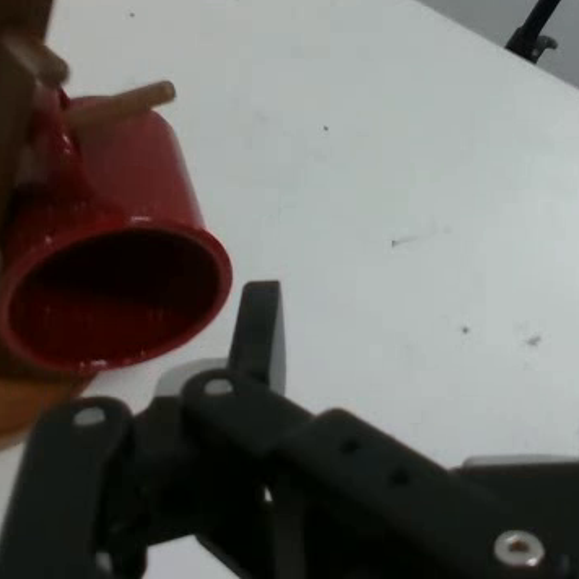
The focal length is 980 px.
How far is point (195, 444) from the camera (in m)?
0.133
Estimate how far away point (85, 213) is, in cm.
38.3
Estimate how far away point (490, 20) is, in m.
1.275
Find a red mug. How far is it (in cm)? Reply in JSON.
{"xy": [114, 274], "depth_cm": 47.5}
